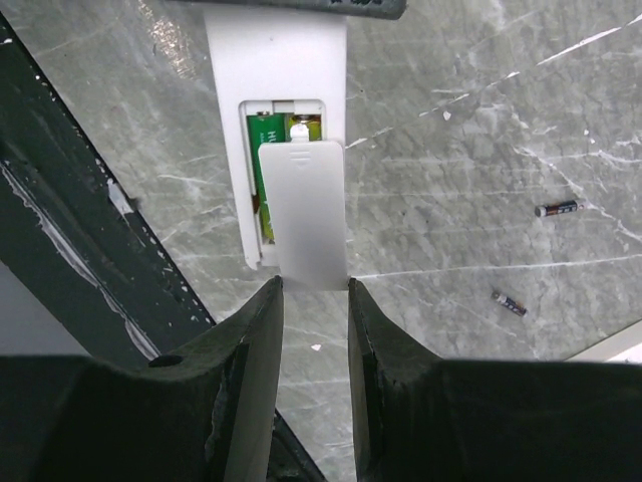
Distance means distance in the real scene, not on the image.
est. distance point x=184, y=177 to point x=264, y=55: 22.9 cm
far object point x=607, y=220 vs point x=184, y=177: point x=607, y=220
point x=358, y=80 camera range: 29.0 cm
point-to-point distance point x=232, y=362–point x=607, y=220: 40.0 cm
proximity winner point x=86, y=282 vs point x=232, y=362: point x=232, y=362
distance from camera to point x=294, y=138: 11.8 cm
